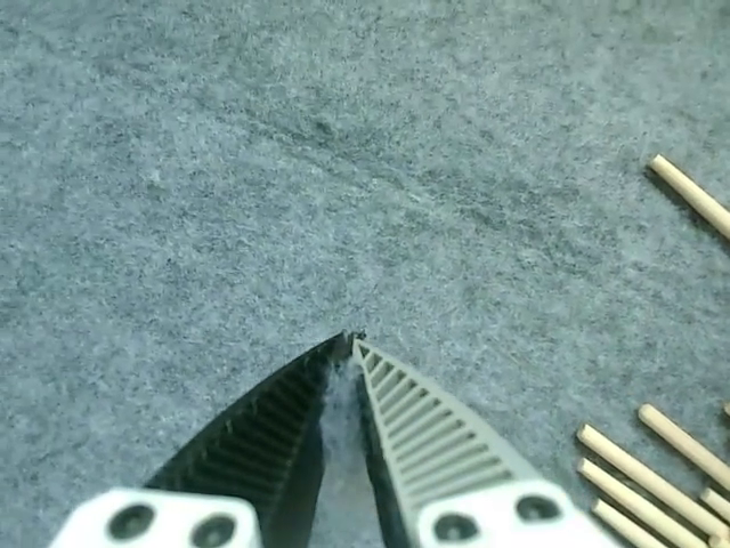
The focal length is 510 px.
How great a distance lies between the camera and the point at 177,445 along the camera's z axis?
0.17m

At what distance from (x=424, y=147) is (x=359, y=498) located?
0.11 m

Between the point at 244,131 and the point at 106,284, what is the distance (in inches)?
2.71

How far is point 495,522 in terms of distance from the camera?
0.07m

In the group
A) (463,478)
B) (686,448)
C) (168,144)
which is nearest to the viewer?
(463,478)

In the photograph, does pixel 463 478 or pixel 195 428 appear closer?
pixel 463 478

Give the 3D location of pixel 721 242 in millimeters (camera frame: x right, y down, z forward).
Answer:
(113, -10, 163)

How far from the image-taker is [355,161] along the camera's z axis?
0.561 feet

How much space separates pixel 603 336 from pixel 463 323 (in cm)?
4.4

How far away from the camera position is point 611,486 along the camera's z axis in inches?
6.10

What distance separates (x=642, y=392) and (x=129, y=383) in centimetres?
16.4

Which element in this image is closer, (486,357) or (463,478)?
(463,478)

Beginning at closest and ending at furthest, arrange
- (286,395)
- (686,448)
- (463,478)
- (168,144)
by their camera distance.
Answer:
(463,478) → (286,395) → (686,448) → (168,144)

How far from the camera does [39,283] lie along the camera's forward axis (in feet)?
0.57

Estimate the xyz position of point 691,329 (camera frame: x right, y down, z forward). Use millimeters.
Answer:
(102, 17, 162)

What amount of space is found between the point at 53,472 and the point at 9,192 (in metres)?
0.10

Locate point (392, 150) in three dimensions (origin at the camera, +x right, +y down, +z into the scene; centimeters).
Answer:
(0.9, -4.1, 17.0)

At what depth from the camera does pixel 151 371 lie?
170 mm

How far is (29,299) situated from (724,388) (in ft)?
0.74

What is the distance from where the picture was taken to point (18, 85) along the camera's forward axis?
7.13 inches

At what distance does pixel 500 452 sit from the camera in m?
0.09

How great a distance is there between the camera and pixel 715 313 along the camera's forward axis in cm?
16.2

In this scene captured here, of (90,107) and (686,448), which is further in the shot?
(90,107)
